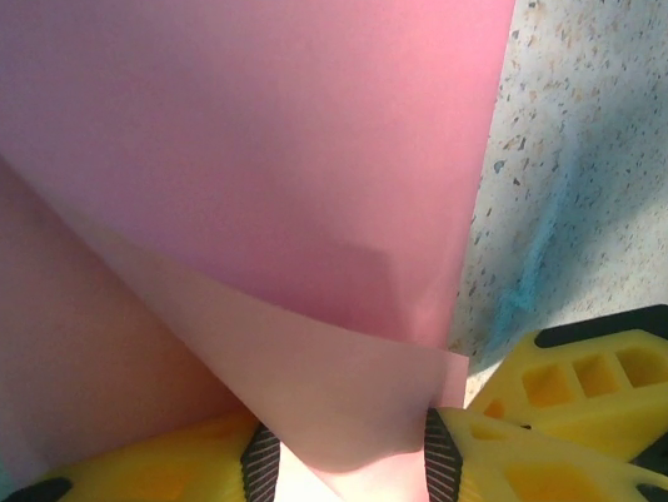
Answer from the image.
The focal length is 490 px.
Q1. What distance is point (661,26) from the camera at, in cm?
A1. 14.8 cm

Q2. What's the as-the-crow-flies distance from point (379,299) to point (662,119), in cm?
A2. 15.7 cm

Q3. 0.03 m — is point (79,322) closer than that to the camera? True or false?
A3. false

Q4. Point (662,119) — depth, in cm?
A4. 18.4 cm

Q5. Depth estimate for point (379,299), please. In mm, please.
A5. 99 mm

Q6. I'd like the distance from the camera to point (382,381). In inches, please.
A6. 3.5 in

